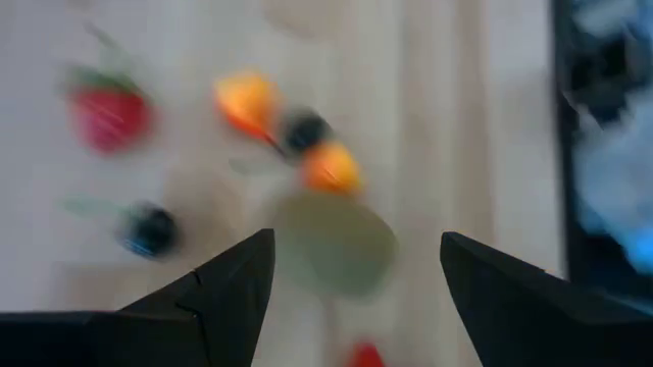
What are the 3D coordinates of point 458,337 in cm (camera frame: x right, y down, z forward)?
(8.3, 9.7, 21.0)

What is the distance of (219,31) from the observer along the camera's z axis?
0.605ft

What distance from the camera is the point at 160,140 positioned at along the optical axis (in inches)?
6.66

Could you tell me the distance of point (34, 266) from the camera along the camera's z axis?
0.484 feet

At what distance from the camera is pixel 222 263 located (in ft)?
0.259

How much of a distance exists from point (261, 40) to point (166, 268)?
0.445ft

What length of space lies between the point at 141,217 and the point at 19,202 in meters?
0.056

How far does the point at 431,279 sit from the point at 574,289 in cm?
14.6

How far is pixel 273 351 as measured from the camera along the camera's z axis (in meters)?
0.175

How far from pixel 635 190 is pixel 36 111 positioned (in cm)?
39.6

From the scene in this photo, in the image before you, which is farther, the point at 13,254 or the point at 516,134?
the point at 516,134

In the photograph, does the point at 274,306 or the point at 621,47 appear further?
the point at 621,47

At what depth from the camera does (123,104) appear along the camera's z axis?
0.145 metres

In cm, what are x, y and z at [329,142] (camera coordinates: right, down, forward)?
(0.0, -2.4, 17.8)

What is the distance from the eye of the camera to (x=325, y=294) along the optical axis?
0.187 meters

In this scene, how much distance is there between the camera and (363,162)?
0.203 metres

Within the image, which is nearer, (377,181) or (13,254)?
(13,254)
